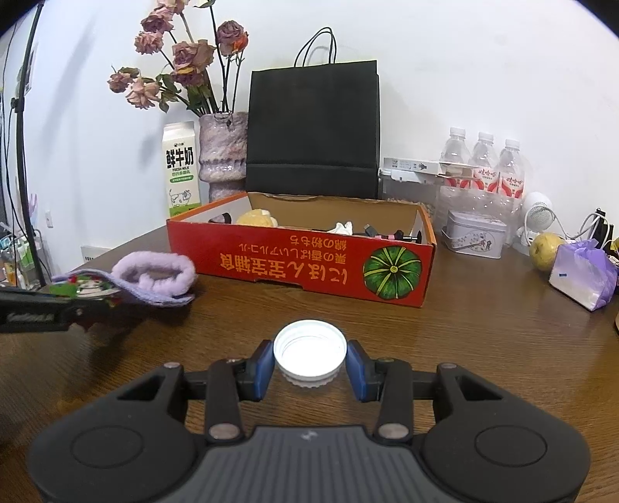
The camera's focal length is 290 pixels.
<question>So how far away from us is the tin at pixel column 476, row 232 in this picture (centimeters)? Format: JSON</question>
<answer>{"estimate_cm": 43.0}</answer>
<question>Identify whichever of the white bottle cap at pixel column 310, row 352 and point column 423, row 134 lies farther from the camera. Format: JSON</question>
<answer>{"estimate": "point column 423, row 134"}</answer>
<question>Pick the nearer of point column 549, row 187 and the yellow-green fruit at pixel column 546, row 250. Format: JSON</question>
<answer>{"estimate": "yellow-green fruit at pixel column 546, row 250"}</answer>
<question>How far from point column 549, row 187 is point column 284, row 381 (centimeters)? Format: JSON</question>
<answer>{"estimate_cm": 66.7}</answer>
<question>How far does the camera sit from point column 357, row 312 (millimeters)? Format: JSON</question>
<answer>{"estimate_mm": 285}</answer>
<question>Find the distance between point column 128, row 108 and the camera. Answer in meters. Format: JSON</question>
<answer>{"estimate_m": 0.671}</answer>
